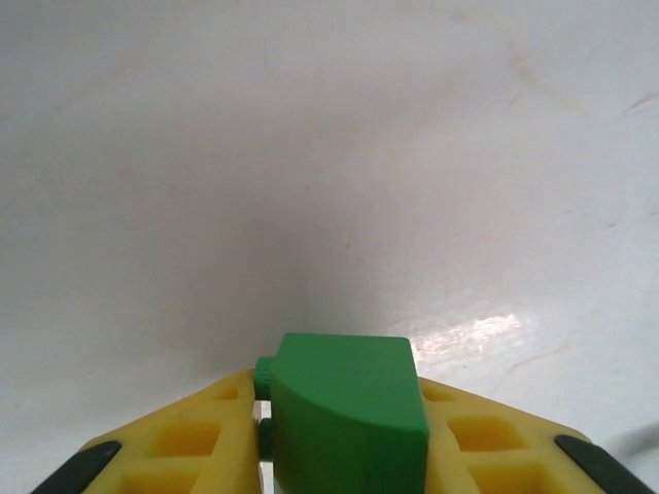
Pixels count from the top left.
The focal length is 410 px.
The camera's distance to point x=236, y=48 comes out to 107 mm.
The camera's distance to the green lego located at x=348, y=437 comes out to 68 mm.
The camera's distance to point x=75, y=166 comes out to 106 mm.
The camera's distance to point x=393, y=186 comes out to 119 mm.
